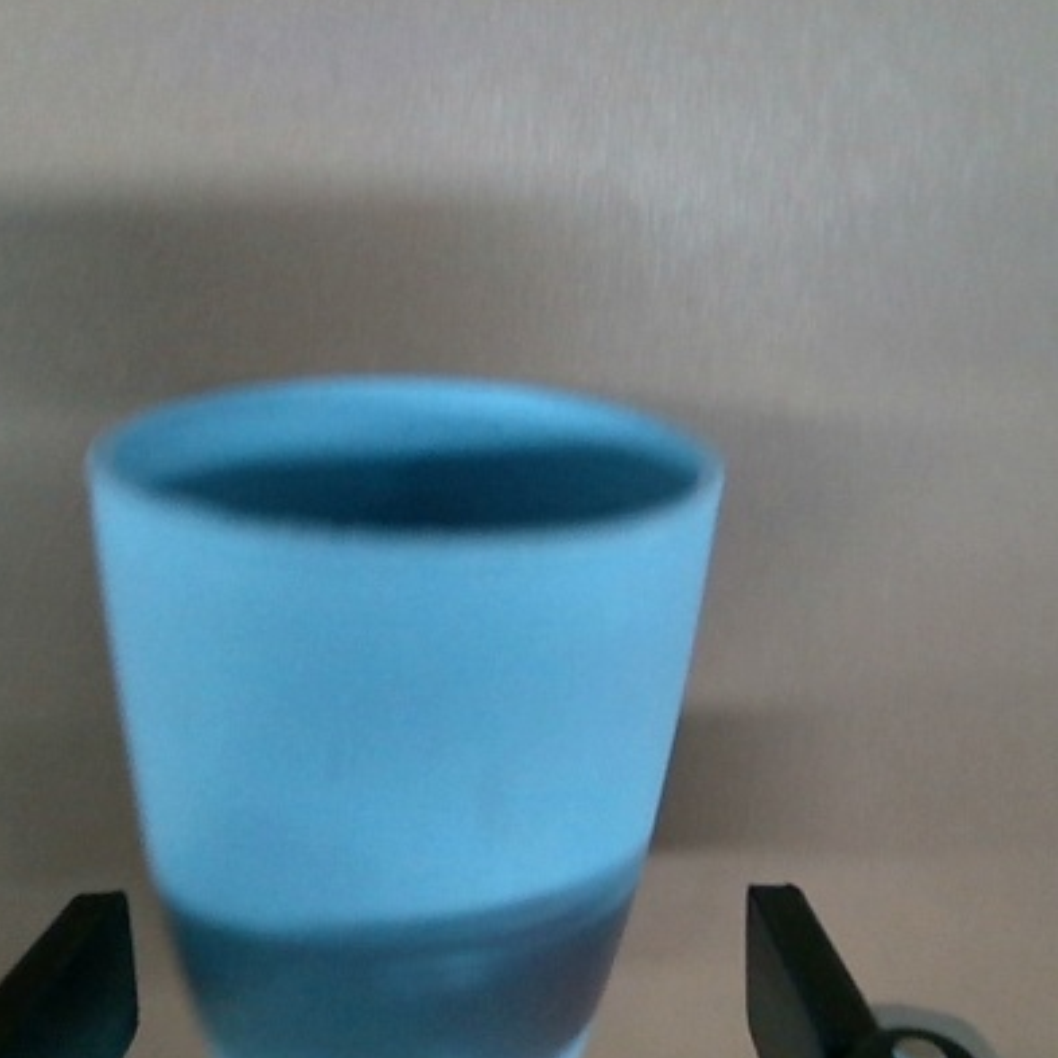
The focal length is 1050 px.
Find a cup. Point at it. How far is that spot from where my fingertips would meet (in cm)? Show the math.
Where the fingertips would meet: at (441, 905), depth ≈ 16.4 cm
Cup: at (405, 601), depth ≈ 9.9 cm
Forward = object depth − fingertip depth = 9.9 − 16.4 = -6.5 cm
Right of the fingertips ≈ 0.1 cm
Down from the fingertips ≈ -5.3 cm
Total distance = √(forward² + right² + down²) = √((-6.5)² + 0.1² + (-5.3)²) = 8.4 cm
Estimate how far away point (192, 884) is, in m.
0.12
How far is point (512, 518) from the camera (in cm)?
15.1
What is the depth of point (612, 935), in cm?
13.8
